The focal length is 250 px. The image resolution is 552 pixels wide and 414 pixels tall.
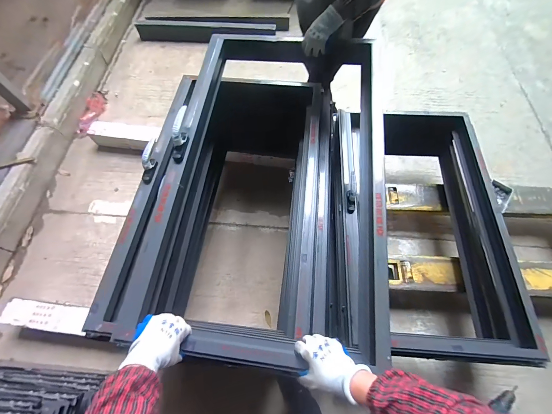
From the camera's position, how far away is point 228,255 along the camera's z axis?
1286 mm

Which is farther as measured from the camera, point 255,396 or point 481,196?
point 255,396

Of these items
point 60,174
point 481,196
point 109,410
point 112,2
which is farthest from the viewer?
point 112,2

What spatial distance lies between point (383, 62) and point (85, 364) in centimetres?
245.3

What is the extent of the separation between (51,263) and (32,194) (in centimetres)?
40.0

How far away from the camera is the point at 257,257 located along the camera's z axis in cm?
128.8

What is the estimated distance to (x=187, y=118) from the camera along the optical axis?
0.744 meters

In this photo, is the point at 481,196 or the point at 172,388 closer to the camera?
the point at 481,196

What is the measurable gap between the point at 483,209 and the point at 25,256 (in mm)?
2134

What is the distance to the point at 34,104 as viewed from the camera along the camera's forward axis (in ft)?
4.967

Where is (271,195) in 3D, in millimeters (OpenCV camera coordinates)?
(-28, -66, 1404)

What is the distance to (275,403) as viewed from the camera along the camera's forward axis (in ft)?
3.434

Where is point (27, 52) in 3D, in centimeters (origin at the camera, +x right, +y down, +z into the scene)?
(-161.7, -100.3, 162.8)

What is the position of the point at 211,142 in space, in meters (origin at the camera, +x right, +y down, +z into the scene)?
(-0.292, -0.292, 1.136)

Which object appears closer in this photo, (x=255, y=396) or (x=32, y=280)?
(x=255, y=396)

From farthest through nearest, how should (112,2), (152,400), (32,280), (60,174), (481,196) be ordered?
(112,2)
(60,174)
(32,280)
(481,196)
(152,400)

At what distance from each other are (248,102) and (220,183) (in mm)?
461

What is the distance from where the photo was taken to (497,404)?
97.9cm

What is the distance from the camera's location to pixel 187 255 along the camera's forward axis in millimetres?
1020

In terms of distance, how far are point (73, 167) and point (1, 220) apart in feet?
1.412

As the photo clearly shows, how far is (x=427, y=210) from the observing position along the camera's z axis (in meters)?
1.173

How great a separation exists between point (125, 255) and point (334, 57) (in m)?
1.095

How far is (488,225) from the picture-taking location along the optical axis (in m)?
0.942
